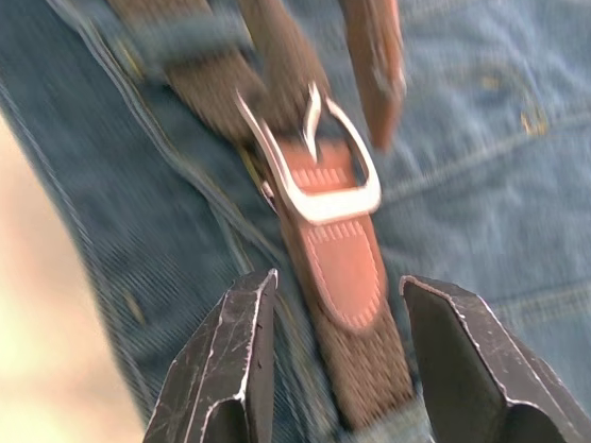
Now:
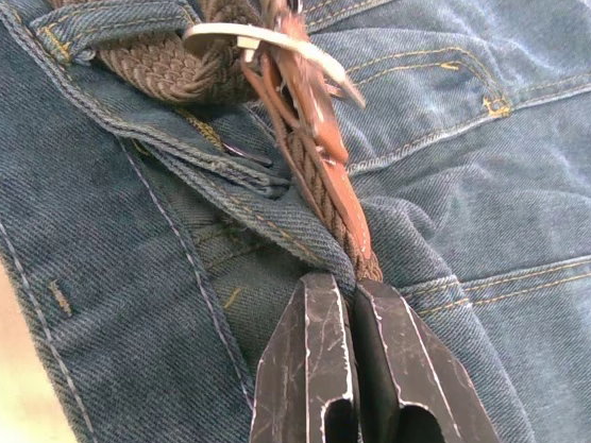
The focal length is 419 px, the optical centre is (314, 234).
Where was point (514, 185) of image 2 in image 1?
[546, 205]
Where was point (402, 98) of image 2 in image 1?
[446, 115]
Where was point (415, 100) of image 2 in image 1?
[458, 117]
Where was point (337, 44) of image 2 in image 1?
hidden
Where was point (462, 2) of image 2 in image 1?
[504, 12]
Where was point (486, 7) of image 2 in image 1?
[526, 18]
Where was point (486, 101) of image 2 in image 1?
[524, 119]
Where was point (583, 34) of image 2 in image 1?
out of view
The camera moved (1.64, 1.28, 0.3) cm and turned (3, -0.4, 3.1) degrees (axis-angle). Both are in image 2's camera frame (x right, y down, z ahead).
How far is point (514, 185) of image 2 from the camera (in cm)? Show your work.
In image 1: (546, 205)
Lens distortion: small
Without the rotation = (546, 205) rotated by (-3, 0.4, -3.1) degrees = (548, 214)
Shift in x = 548 − 514 = 34 px
Pixels from centre = 548 − 314 = 234 px
Depth = (focal length × move right − pixels from centre × move ahead) ÷ shift = (419 × 1.64 − 234 × 0.3) ÷ 34 = (687.16 − 70.2) ÷ 34 = 616.96 ÷ 34 = 18.1 cm
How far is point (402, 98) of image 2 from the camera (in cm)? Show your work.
In image 1: (446, 115)
Lens distortion: small
Without the rotation = (446, 115) rotated by (-3, 0.4, -3.1) degrees = (441, 131)
Shift in x = 441 − 402 = 39 px
Pixels from centre = 441 − 314 = 127 px
Depth = (focal length × move right − pixels from centre × move ahead) ÷ shift = (419 × 1.64 − 127 × 0.3) ÷ 39 = (687.16 − 38.1) ÷ 39 = 649.06 ÷ 39 = 16.6 cm
